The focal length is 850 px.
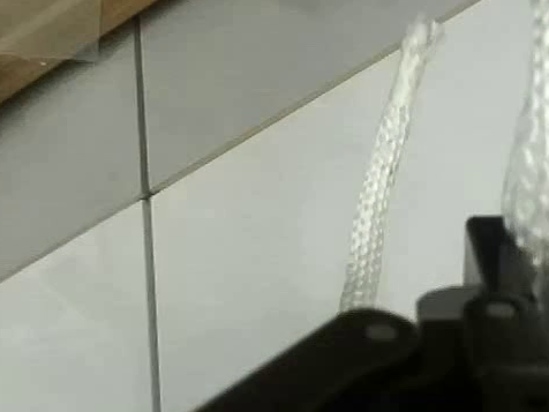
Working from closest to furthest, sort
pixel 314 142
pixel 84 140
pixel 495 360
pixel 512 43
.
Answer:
1. pixel 495 360
2. pixel 512 43
3. pixel 314 142
4. pixel 84 140

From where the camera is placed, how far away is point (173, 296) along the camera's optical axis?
620 millimetres

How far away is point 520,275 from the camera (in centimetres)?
14.0

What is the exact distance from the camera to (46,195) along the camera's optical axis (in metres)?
0.80

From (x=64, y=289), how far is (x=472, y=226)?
1.891 ft

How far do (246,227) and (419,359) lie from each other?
502 millimetres

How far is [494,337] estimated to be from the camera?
119 mm

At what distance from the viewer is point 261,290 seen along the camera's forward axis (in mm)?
575

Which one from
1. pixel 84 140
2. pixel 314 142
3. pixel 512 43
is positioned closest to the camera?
pixel 512 43

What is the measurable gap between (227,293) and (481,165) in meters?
0.19

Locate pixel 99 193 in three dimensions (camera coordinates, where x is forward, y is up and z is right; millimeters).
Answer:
(750, 12, -148)

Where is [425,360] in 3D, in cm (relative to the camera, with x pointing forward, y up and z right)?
(12.2, -2.2, 2.2)

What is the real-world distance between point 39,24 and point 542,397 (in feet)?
2.71

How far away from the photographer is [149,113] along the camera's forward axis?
787 millimetres

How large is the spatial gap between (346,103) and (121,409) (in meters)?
0.27

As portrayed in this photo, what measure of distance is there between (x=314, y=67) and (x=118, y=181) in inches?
7.79

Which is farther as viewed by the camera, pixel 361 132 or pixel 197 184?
pixel 197 184

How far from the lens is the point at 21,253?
76.3 cm

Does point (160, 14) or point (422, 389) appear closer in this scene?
point (422, 389)

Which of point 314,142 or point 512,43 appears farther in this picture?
point 314,142

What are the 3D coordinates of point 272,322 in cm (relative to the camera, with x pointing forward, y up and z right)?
(55.1, -7.4, 0.0)

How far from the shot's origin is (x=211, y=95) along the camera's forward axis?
747 mm

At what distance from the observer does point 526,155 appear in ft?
0.49
